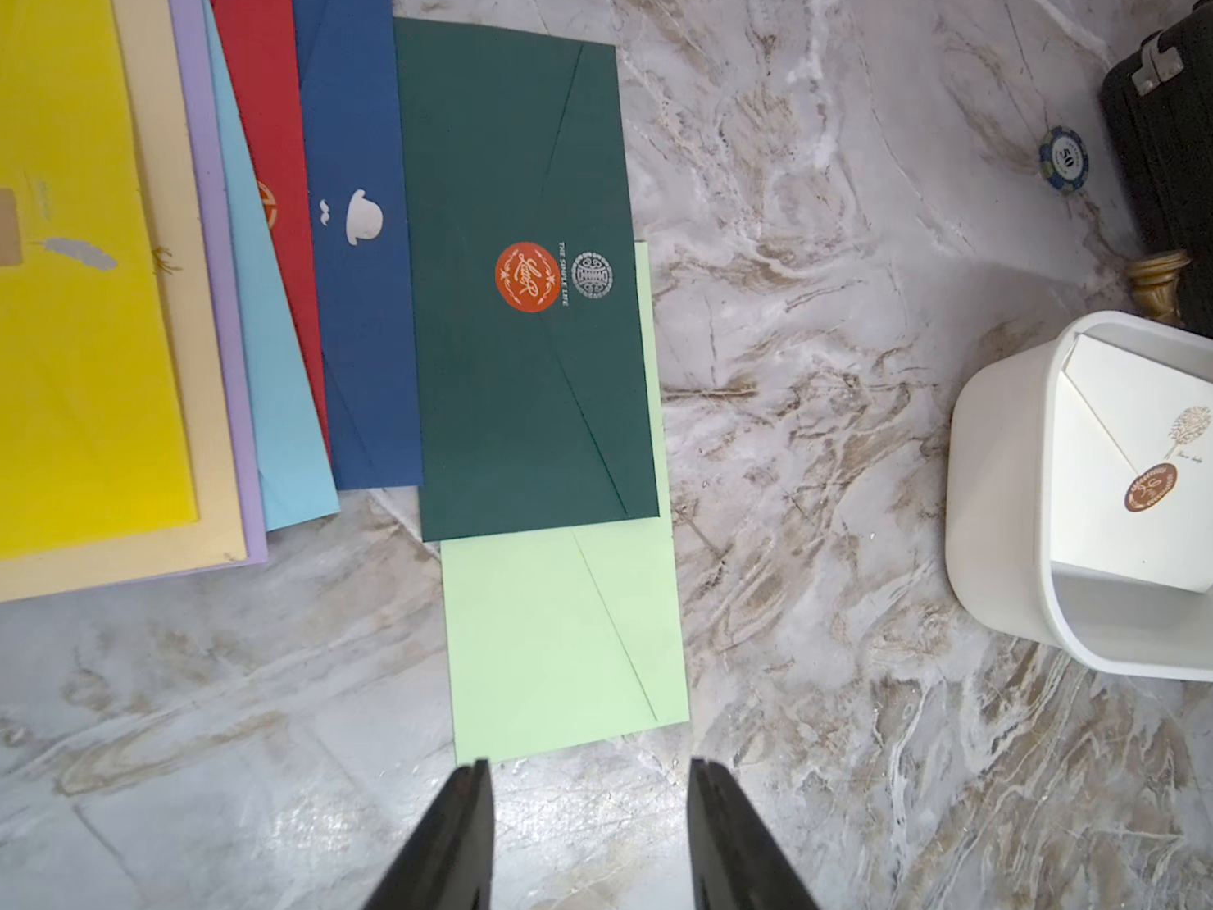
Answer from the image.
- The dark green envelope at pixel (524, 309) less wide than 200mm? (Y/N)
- Y.
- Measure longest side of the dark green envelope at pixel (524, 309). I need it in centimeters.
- 22.0cm.
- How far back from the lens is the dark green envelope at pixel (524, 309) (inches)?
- 10.0in.
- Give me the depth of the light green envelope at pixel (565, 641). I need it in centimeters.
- 25.3cm.
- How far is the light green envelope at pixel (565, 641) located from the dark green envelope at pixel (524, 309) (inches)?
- 5.7in.
